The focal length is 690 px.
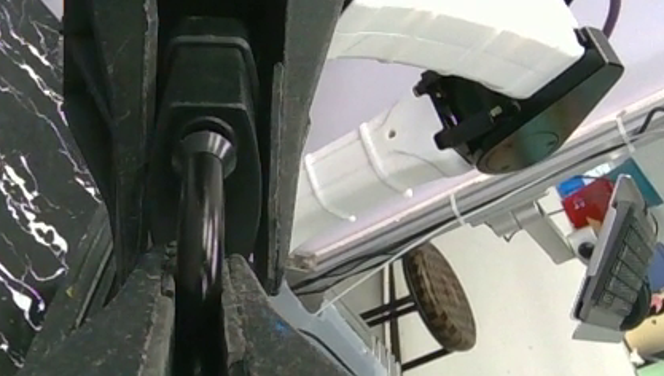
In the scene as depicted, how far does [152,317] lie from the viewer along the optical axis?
0.324 feet

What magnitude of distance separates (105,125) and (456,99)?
362mm

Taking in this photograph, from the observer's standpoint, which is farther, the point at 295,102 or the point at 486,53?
the point at 486,53

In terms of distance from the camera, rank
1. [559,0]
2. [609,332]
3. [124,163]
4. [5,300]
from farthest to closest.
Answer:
[609,332] > [5,300] > [559,0] > [124,163]

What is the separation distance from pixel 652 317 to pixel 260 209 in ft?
10.009

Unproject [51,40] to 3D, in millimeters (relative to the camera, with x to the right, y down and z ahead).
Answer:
(-308, -163, 719)

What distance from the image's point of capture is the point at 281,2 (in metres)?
0.174

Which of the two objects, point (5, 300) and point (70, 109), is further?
point (5, 300)

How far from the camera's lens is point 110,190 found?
0.178m

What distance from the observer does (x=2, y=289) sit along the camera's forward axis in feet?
1.670

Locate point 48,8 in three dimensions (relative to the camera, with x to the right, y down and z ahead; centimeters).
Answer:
(-32.2, -20.5, 74.1)

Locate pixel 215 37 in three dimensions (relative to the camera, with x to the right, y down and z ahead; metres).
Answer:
(-0.028, -0.036, 0.163)

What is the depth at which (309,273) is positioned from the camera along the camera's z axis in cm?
97.3

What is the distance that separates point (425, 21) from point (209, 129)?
0.253 metres

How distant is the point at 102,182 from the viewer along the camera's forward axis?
0.599 feet

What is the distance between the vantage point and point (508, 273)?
3.111 m

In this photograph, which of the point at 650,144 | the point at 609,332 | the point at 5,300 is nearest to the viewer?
the point at 5,300

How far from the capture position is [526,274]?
3069 mm

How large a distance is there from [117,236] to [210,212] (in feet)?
0.139

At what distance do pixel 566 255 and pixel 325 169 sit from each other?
1.917 feet

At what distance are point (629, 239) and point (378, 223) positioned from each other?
291mm

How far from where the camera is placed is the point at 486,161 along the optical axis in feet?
1.658

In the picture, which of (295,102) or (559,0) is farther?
(559,0)
